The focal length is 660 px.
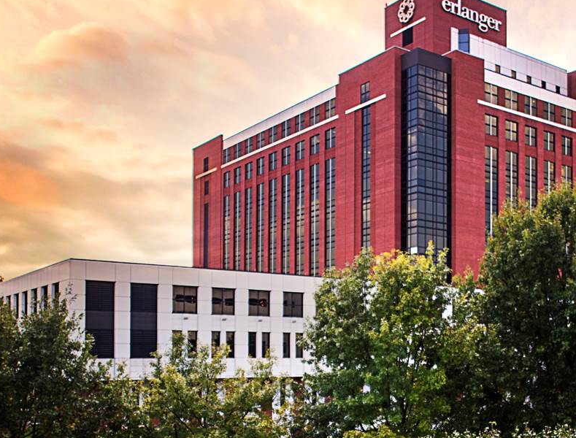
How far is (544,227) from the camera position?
84.8 ft

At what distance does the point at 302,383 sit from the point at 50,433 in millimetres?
10410

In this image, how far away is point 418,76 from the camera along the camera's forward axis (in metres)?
74.5

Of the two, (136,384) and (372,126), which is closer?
(136,384)

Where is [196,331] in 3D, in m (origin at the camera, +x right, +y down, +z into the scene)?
(-6.93, 8.65, 51.73)

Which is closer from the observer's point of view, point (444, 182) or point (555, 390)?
point (555, 390)

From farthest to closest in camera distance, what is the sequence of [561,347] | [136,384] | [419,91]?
1. [419,91]
2. [561,347]
3. [136,384]

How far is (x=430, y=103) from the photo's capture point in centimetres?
7512

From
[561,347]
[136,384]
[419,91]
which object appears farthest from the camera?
[419,91]

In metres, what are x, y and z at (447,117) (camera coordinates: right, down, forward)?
(18.69, -11.96, 76.36)

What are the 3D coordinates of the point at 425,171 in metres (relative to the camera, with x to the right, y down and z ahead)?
(15.61, -5.45, 74.06)

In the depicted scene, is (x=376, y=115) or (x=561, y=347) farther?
(x=376, y=115)

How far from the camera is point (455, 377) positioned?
960 inches

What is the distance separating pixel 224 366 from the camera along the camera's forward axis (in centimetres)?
2220

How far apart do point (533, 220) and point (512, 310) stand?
12.6ft

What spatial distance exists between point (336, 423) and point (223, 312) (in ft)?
100

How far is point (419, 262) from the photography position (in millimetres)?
24402

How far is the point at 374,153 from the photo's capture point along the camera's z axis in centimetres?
7781

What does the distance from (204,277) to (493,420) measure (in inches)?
1227

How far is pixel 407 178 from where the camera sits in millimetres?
75179

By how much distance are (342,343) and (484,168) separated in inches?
2322

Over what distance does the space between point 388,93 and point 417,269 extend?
182 ft

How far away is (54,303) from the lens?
743 inches
